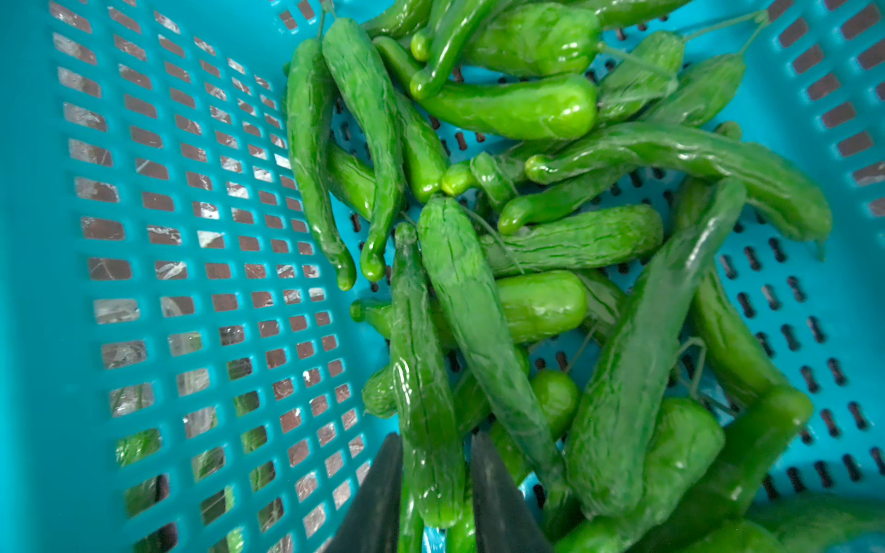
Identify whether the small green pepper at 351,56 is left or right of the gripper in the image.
The answer is left.
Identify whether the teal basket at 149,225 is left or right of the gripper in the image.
The answer is left.
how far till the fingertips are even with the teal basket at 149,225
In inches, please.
Around 1.3 inches to go.
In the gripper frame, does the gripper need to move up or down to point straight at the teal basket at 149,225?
Move up.
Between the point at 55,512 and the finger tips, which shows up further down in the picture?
In the picture, the point at 55,512 appears further down.
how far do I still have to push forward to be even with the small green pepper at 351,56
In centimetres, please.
The small green pepper at 351,56: 9.2 centimetres.
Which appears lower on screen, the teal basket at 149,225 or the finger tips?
In the picture, the finger tips appear lower than the teal basket at 149,225.
